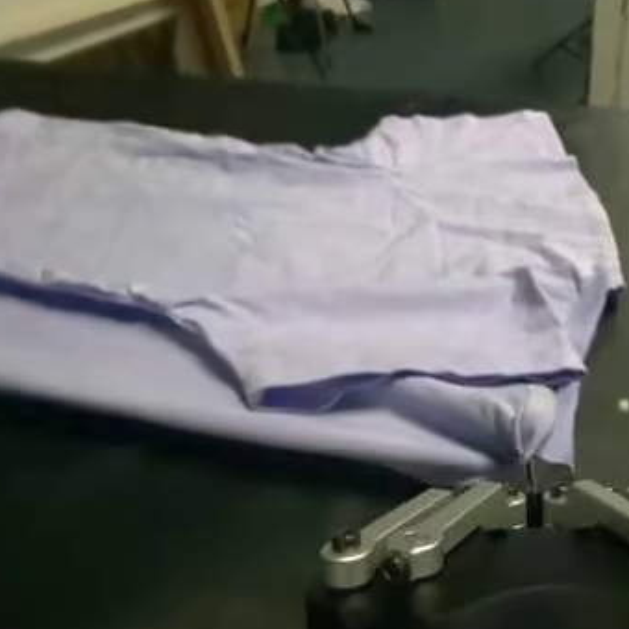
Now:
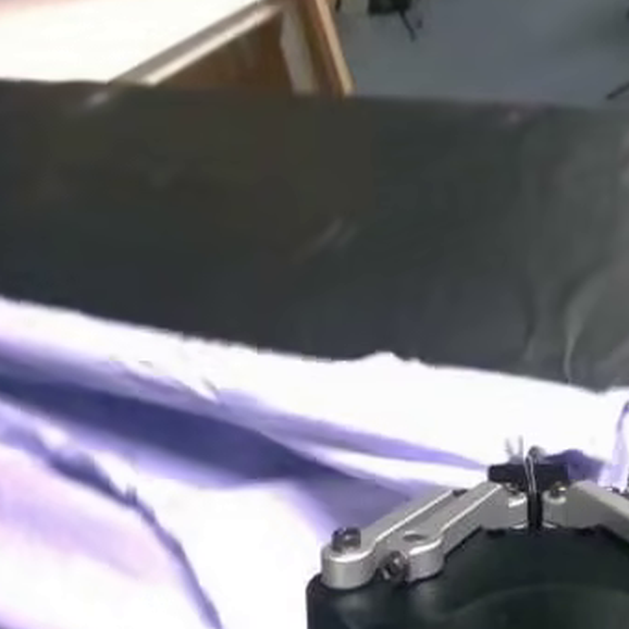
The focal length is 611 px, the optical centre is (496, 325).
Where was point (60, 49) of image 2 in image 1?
out of view
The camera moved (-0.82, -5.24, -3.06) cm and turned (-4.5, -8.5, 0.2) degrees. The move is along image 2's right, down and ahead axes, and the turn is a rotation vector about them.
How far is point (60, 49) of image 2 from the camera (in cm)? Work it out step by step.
Same point in image 1: out of view, so can't triangulate
Estimated depth: about 96.4 cm
